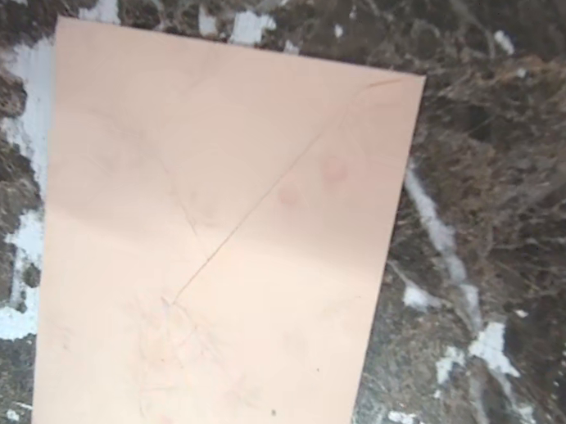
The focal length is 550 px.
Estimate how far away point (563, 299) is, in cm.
16.4
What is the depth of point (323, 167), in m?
0.161
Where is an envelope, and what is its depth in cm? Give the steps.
Position in the image: (224, 155)
Endpoints: (43, 266), (369, 328)
Size in the image = √((369 - 43)² + (328 - 266)²) = 332 px
Physical size ≈ 11.0 cm
Depth = focal length · physical size / size in the image = 550 · 11.0 / 332 = 18.2 cm
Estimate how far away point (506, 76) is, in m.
0.154
